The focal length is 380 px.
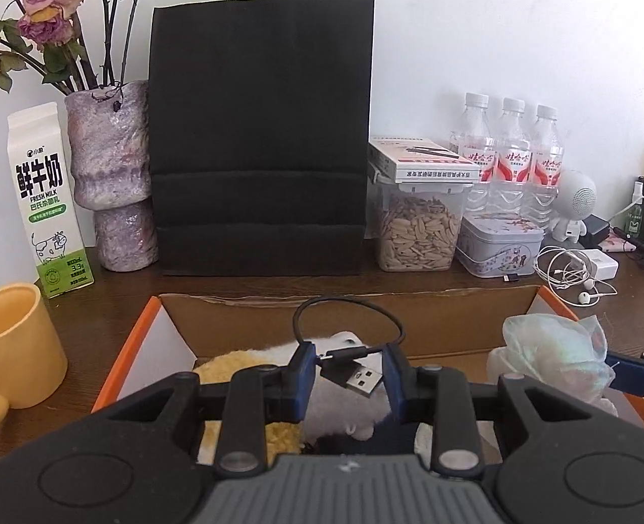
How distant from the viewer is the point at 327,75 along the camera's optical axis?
1.180ft

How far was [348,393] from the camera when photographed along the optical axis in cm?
17.9

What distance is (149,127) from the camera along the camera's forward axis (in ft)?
1.24

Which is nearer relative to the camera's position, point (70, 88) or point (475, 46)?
point (70, 88)

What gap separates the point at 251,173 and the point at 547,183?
420mm

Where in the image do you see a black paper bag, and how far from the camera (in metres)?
(261, 139), 0.392 metres

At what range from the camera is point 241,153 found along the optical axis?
0.40 meters

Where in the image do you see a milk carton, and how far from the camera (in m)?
(48, 200), 0.352 m

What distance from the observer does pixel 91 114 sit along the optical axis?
347mm

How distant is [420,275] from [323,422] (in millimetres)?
309

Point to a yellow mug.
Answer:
(5, 351)

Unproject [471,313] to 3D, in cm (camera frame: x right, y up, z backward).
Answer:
(12.5, -4.3, -29.6)

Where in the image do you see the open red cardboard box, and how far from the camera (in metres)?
[131,341], 0.223 metres

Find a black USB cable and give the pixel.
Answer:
(352, 369)

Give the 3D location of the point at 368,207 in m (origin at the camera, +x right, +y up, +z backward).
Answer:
(0.058, 0.068, -0.469)

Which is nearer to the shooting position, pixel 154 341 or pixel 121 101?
pixel 154 341

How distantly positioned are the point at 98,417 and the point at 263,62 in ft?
1.24

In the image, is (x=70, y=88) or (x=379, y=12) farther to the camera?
(x=379, y=12)

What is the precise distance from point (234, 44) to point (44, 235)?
12.28 inches

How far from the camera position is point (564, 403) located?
71mm

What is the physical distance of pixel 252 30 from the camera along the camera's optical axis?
342 mm

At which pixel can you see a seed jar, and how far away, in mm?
[417,225], 431 mm

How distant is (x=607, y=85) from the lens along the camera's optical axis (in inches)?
17.86
